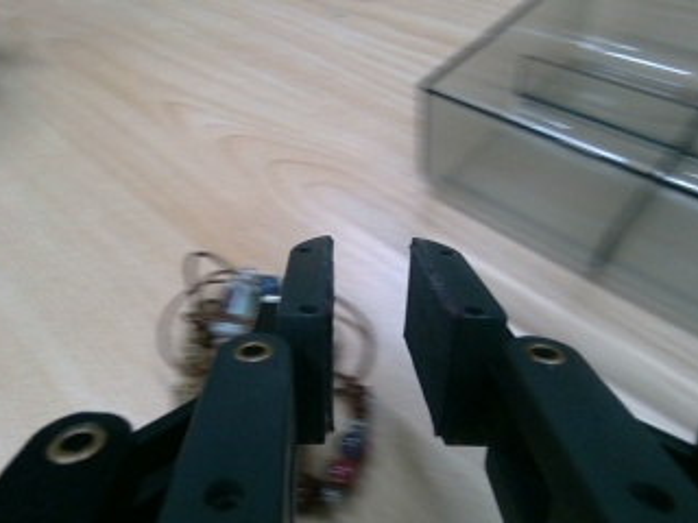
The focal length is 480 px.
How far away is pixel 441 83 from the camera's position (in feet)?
0.635

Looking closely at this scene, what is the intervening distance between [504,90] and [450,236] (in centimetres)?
8.4

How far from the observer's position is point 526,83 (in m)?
0.204

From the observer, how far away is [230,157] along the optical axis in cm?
19.7

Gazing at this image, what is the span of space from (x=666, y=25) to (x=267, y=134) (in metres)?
0.189

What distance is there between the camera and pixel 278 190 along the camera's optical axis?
181 mm

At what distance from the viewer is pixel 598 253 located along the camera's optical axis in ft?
0.490

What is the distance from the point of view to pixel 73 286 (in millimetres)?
163

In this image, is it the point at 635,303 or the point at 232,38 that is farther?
the point at 232,38

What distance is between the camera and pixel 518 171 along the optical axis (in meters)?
0.172

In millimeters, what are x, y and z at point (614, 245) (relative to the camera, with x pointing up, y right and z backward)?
(5, 83, -151)

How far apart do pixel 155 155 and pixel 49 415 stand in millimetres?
114

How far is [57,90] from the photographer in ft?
0.805

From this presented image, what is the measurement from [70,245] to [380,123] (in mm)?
132

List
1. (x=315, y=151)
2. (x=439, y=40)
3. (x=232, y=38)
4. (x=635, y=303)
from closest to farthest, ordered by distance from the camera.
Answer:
(x=635, y=303)
(x=315, y=151)
(x=439, y=40)
(x=232, y=38)

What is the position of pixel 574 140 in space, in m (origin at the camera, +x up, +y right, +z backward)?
(0.045, 0.085, -0.180)

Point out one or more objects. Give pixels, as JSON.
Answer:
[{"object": "clear compartment box", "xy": [635, 164]}]

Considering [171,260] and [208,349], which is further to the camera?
[171,260]
